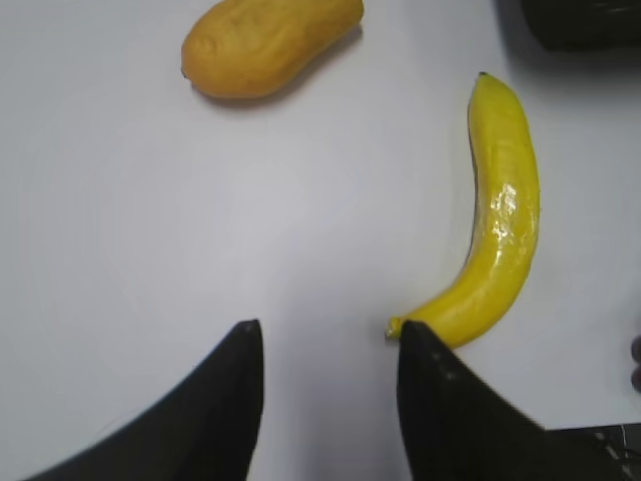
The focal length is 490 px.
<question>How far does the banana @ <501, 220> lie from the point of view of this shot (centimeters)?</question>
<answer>28.7 centimeters</answer>
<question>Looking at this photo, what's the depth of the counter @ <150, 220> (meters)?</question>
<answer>0.290 meters</answer>
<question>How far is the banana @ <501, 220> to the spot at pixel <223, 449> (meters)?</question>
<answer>0.242 meters</answer>
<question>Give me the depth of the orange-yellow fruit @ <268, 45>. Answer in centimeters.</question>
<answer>26.9 centimeters</answer>
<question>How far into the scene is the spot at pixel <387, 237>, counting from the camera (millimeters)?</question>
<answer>307 millimeters</answer>
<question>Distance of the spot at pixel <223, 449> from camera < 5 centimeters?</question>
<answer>No</answer>
